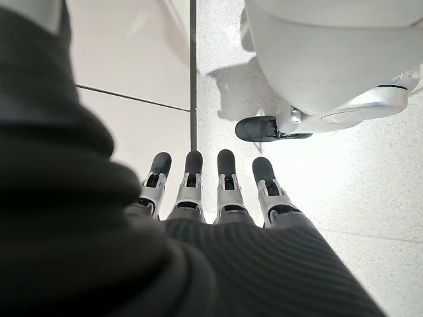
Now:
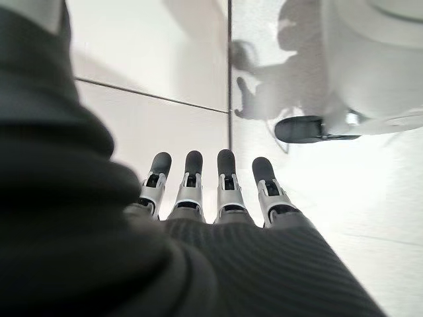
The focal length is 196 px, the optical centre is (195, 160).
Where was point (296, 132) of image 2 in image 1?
[255, 131]
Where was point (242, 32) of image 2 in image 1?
[206, 33]
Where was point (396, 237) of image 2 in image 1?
[344, 228]
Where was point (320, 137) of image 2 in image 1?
[276, 136]
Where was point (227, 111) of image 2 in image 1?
[190, 110]
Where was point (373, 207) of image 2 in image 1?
[323, 200]
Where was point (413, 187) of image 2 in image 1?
[357, 182]
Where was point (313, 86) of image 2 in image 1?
[271, 88]
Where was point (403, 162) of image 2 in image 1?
[348, 160]
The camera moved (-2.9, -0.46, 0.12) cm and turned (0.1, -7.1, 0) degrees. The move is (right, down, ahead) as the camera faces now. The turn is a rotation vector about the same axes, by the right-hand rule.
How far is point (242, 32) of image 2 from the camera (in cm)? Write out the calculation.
Match in image 1: (206, 33)
Lens distortion: small
Corrected for the turn = (206, 33) rotated by (-0.1, 7.1, 0) degrees = (231, 32)
Shift in x = 231 - 242 = -11 px
Pixels from centre = 231 - 195 = 36 px
Depth = (focal length * move right - pixels from centre * move ahead) / shift = (196 * (-2.9) - 36 * 0.12) / (-11) = (-568.4 - 4.32) / (-11) = -572.72 / (-11) = 52.1 cm
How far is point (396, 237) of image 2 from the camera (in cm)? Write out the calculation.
Match in image 1: (344, 228)
Lens distortion: small
Corrected for the turn = (344, 228) rotated by (-0.1, 7.1, 0) degrees = (387, 236)
Shift in x = 387 - 396 = -9 px, too small to triangulate
Estimated depth ~ 41.6 cm
